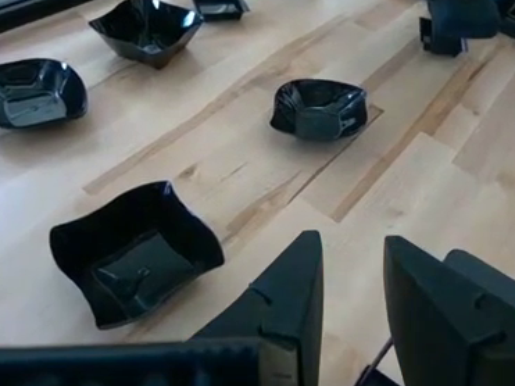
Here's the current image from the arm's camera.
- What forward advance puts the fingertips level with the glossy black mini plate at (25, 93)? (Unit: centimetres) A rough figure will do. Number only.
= 28
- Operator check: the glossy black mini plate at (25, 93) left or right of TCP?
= left
